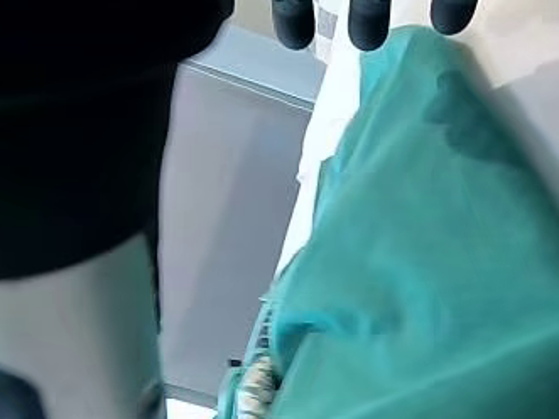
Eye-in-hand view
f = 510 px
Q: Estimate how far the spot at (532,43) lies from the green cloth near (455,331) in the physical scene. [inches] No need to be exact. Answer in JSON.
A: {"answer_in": 4}
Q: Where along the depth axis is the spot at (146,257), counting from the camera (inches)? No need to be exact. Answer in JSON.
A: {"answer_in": 3}
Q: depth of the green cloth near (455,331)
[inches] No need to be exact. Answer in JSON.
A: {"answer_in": 5}
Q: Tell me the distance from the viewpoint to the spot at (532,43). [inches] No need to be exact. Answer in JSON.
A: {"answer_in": 7}
